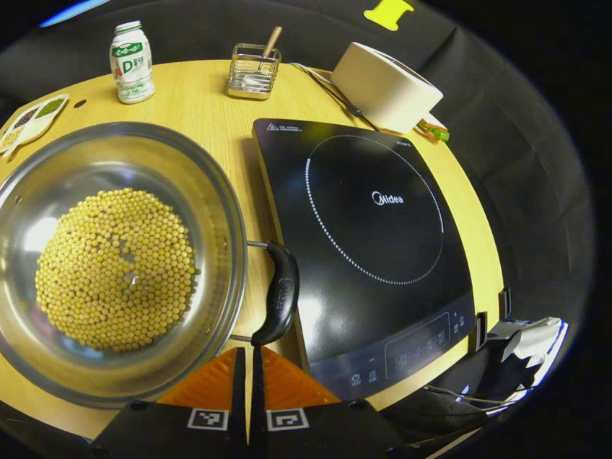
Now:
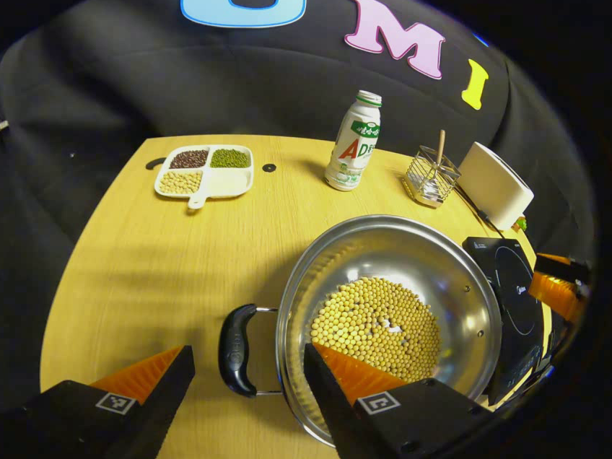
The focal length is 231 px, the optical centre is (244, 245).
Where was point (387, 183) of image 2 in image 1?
[199, 85]
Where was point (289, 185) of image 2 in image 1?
[85, 113]
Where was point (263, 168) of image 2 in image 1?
[75, 106]
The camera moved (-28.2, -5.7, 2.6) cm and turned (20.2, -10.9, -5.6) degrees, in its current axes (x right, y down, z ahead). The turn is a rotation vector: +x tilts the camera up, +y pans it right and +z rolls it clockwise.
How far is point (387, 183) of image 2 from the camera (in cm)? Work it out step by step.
Match in image 1: (199, 85)
Lens distortion: too large to triangulate
Depth by eye ≈ 40.1 cm
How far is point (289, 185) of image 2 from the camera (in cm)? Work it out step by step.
Match in image 1: (85, 113)
Lens distortion: too large to triangulate
Depth by eye ≈ 38.0 cm
